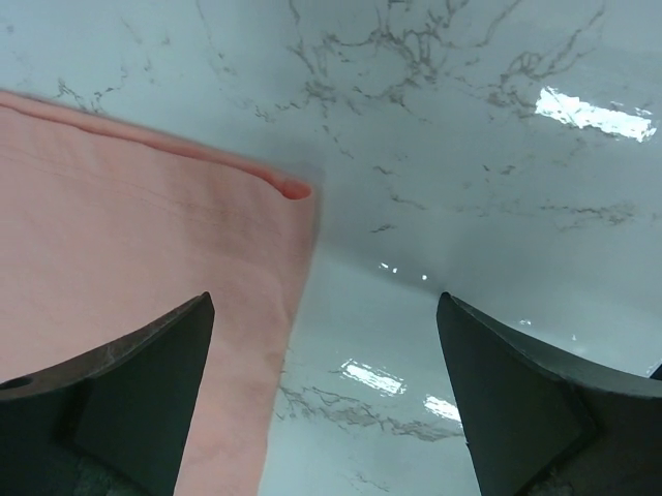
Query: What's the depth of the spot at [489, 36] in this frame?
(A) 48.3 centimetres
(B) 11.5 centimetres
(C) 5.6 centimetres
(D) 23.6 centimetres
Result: B
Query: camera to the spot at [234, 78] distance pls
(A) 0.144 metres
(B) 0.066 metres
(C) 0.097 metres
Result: A
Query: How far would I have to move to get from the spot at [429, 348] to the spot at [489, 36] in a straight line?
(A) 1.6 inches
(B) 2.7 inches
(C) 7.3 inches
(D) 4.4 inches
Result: D
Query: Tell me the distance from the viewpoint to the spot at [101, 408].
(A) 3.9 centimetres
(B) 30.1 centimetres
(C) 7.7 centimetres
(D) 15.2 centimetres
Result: C
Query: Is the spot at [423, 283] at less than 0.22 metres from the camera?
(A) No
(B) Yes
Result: B
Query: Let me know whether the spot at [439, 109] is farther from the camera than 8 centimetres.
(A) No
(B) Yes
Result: B
